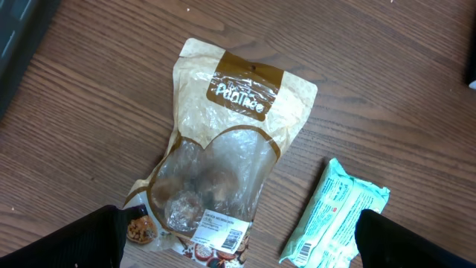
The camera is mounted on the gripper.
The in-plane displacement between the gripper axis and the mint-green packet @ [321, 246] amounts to 9.1 centimeters to the right and 15.3 centimeters down.
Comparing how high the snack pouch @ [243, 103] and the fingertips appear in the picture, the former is higher.
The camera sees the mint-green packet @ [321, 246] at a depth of 26.2 centimeters.
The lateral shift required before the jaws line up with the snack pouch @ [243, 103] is 0.5 centimeters to the right.
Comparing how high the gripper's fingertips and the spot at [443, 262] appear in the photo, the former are higher.
